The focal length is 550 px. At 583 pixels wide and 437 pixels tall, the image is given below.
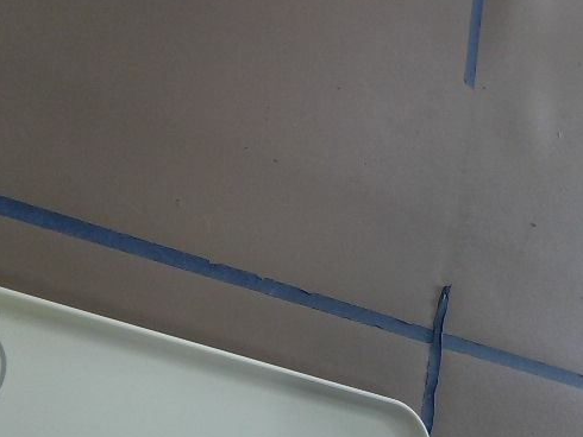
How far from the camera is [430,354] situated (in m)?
0.376

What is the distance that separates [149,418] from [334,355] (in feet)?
0.387

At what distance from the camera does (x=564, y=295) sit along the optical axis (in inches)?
17.36

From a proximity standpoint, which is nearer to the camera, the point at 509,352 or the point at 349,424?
the point at 349,424

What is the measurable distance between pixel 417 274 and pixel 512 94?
0.191 meters

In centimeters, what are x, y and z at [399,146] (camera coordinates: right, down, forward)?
(7.8, -5.2, 40.5)

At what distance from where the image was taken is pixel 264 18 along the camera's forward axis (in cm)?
38.1

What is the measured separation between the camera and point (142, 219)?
31.6 cm

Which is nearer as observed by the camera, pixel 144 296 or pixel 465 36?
pixel 144 296

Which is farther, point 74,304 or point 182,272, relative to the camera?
point 182,272

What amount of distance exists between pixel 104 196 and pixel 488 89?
31.8cm

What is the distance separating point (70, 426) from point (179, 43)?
232 millimetres

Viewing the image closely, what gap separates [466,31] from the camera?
1.509 ft

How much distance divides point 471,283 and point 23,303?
295mm

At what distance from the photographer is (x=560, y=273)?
0.444 meters

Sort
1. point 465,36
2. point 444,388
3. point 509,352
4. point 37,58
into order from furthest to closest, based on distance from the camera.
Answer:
point 465,36, point 509,352, point 444,388, point 37,58

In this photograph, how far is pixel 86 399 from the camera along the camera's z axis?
0.282 metres

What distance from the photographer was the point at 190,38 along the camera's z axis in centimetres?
35.4

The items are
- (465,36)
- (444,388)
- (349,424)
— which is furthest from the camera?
(465,36)

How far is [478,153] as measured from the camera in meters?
0.436

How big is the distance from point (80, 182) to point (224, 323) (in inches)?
4.50

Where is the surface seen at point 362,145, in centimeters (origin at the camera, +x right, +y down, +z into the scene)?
(5.0, -5.2, 39.2)

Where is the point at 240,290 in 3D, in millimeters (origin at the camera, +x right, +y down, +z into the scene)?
(-30, 43, 331)
